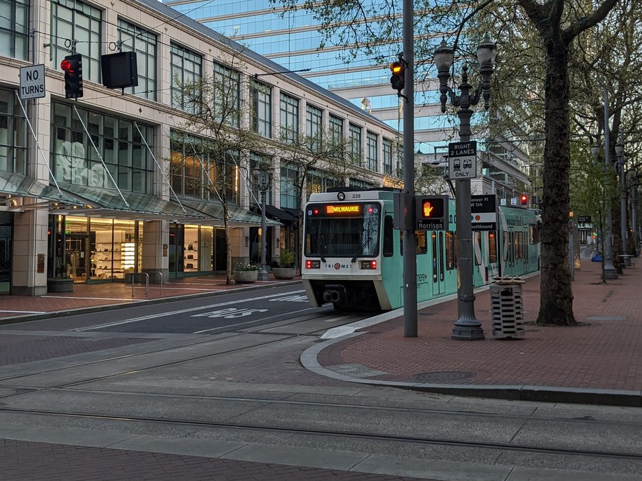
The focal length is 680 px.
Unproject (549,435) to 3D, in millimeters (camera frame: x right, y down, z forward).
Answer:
(2253, 1921, 6747)

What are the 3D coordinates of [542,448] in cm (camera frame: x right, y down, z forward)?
(201, 190, 622)

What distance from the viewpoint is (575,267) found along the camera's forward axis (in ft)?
136

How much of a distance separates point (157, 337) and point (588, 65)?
13.7 meters

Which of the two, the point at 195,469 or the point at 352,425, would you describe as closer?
the point at 195,469

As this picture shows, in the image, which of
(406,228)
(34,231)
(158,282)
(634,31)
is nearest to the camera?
(406,228)

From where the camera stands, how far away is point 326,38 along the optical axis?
17.2 metres

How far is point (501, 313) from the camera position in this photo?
1309 cm

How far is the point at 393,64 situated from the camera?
13.5m

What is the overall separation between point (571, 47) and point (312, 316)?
14.0 m

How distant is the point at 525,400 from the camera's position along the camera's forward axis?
27.4ft

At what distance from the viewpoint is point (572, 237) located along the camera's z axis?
107 feet

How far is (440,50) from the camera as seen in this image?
1341cm

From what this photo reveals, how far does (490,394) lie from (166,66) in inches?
1275

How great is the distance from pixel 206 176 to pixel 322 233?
76.4ft

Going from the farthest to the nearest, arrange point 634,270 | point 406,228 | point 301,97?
point 301,97, point 634,270, point 406,228

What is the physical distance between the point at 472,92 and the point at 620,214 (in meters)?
25.6

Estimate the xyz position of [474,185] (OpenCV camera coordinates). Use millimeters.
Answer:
(15776, -5651, 70015)

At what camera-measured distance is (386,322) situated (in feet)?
54.6

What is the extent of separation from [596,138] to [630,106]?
5.03m

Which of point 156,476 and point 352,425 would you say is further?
point 352,425

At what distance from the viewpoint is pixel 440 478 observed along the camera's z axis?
17.8 ft
